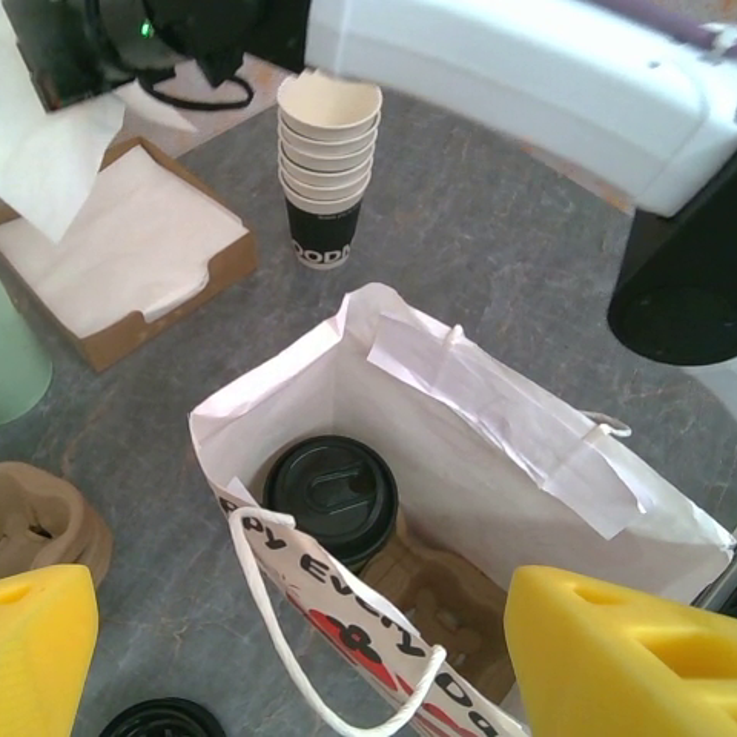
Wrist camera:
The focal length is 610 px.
The gripper tips — how far from the open paper bag at [499, 461]?

Roughly 256 millimetres.

